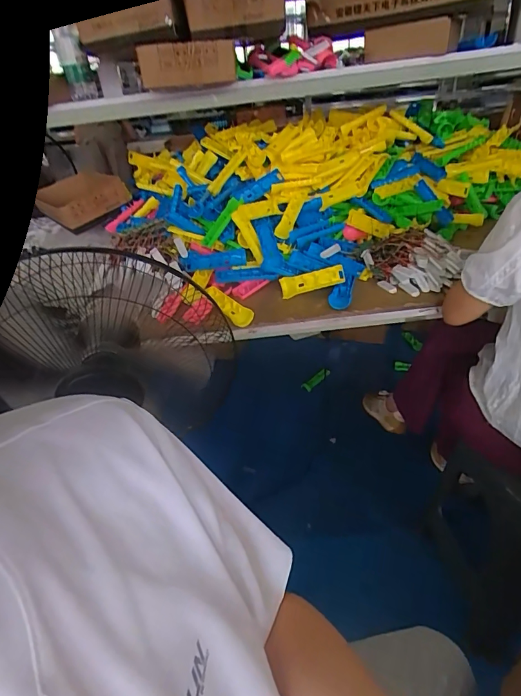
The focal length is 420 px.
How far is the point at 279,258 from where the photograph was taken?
44.59 inches

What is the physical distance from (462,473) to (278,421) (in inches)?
32.55

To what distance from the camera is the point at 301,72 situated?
1110mm

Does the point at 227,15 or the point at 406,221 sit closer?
the point at 227,15

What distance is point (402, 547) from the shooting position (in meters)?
1.302

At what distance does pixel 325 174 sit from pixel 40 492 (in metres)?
1.300

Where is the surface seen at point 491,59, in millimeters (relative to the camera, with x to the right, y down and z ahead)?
(643, -805, 1172)

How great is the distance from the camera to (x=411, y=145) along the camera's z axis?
1515 millimetres

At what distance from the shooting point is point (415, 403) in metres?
1.441

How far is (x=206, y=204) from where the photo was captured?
123.5cm

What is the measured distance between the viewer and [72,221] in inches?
52.53

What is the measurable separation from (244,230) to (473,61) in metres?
0.771

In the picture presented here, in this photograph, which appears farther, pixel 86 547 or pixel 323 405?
pixel 323 405

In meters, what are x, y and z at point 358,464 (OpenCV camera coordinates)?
(0.365, 0.435, 1.569)

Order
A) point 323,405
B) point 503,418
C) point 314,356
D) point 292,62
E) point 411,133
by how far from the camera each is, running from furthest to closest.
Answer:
1. point 314,356
2. point 323,405
3. point 411,133
4. point 292,62
5. point 503,418

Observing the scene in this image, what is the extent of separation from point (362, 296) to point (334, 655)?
866 millimetres

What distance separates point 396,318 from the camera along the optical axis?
1.023 metres

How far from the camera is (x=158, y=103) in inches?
43.11

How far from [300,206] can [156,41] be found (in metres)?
0.534

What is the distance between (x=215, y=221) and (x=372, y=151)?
0.601 m

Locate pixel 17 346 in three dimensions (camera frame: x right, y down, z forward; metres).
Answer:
(-0.681, -0.005, 1.175)

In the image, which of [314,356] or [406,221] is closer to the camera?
[406,221]

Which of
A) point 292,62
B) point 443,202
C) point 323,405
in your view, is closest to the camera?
point 292,62
